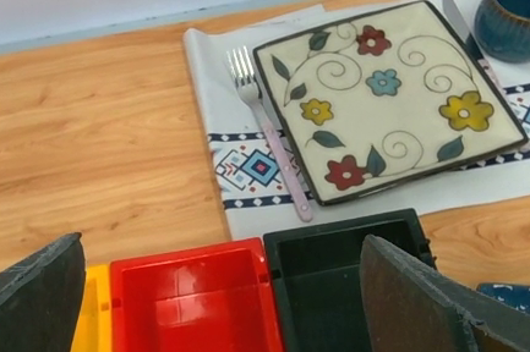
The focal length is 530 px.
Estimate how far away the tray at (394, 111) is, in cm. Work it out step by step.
True size ~ 21.2 cm
Opposite edges: (284, 129), (478, 67)
Size in the image = sqrt((478 - 284)**2 + (129 - 67)**2) = 204 px
Distance from the camera = focal length * true size / size in the image = 530 * 21.2 / 204 = 55.1 cm
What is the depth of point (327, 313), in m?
0.45
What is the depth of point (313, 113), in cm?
54.1
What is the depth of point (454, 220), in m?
0.48
